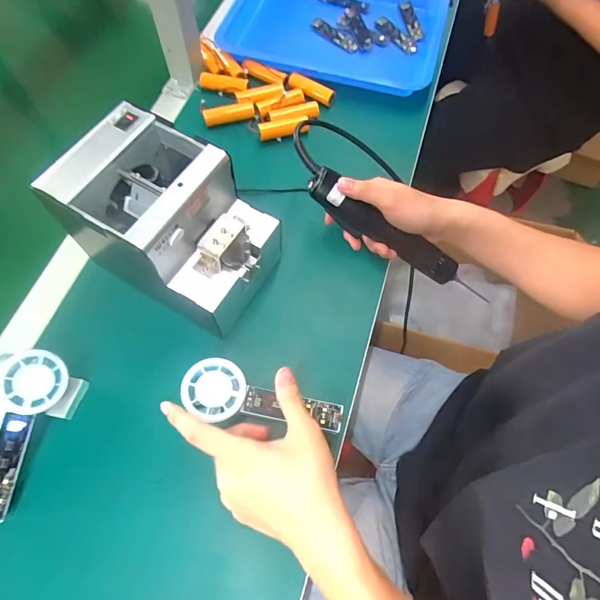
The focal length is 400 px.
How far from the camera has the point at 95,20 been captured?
1.344m

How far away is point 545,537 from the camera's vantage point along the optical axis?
0.798 ft

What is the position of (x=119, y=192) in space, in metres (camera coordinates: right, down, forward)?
(-0.178, -0.106, 0.396)

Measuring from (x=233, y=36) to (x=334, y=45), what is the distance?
0.283m

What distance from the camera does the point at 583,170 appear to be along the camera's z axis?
1.309m

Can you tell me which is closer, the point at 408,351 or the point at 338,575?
the point at 338,575

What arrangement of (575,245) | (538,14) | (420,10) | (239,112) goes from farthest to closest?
(538,14), (420,10), (239,112), (575,245)

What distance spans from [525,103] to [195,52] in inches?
27.34

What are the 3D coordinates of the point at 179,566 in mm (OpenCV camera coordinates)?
(-120, 265, 399)

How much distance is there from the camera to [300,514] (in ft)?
1.015

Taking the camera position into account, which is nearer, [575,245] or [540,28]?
[575,245]

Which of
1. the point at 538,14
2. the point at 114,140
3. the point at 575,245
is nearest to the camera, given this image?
the point at 114,140

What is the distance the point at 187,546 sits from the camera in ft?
1.332

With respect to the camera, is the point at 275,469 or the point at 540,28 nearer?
the point at 275,469

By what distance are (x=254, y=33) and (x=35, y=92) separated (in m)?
1.266

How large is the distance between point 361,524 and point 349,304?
294mm

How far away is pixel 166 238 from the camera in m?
0.347

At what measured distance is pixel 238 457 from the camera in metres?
0.321

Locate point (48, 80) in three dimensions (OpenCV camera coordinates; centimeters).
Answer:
(-97.9, -85.3, 155.8)

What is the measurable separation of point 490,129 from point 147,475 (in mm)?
948

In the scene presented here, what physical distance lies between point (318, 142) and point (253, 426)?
0.411m

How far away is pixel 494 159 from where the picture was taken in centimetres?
92.9

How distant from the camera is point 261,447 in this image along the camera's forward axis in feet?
1.063
